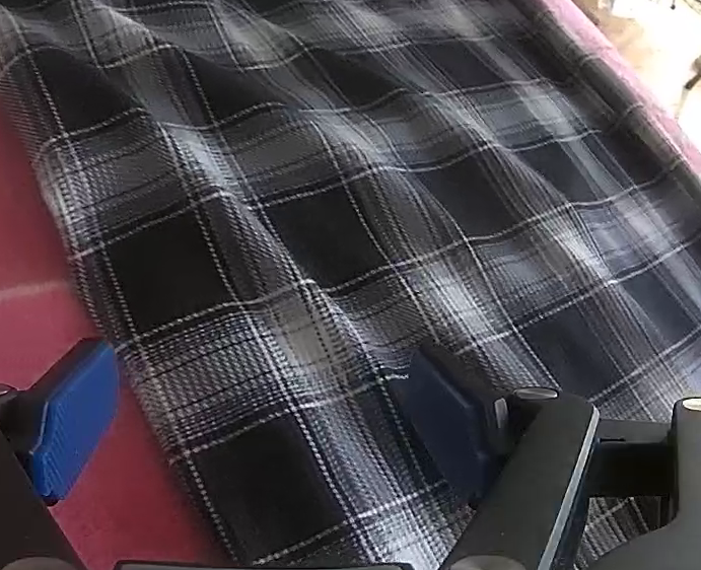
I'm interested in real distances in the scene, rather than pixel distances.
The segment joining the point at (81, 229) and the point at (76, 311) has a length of 2.3 centimeters.
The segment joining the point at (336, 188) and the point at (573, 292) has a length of 8.7 centimeters.
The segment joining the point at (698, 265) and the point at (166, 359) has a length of 21.9 centimeters.
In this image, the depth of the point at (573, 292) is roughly 24.5 centimeters.
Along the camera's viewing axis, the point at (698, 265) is 29.1 centimeters out.
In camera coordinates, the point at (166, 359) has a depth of 18.4 centimeters.
